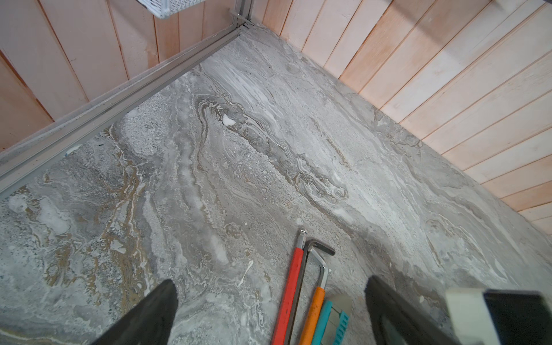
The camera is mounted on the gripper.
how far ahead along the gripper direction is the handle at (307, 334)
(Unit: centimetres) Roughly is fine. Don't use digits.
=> five centimetres
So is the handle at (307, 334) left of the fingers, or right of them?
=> right
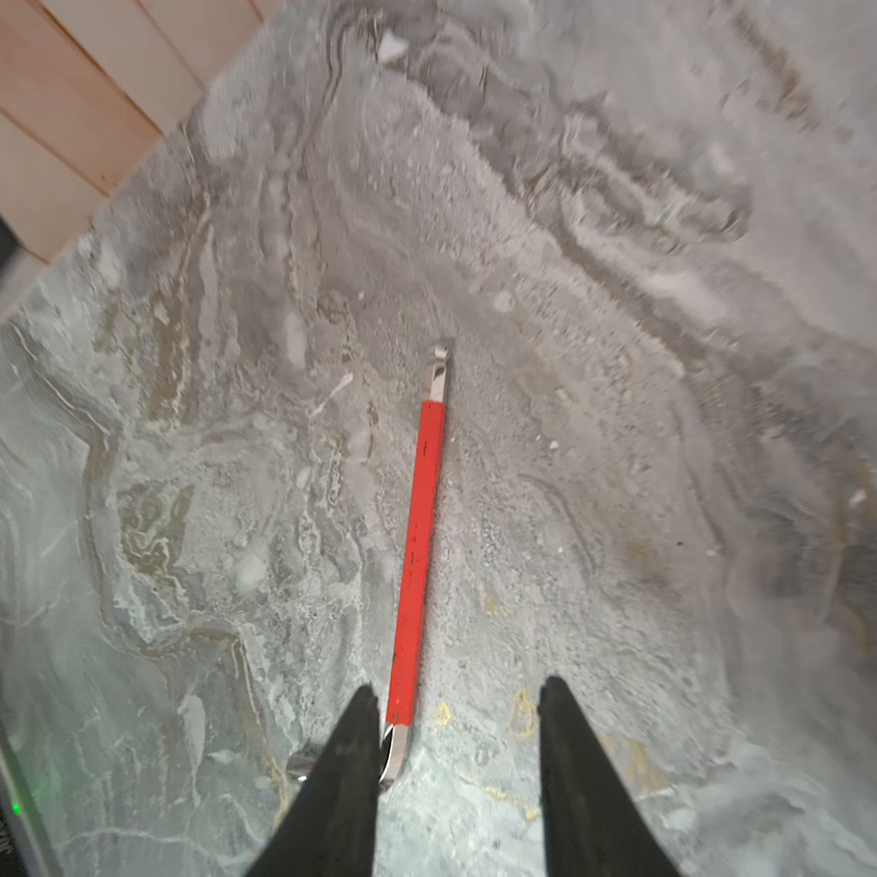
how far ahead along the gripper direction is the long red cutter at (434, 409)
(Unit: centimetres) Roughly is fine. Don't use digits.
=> fourteen centimetres
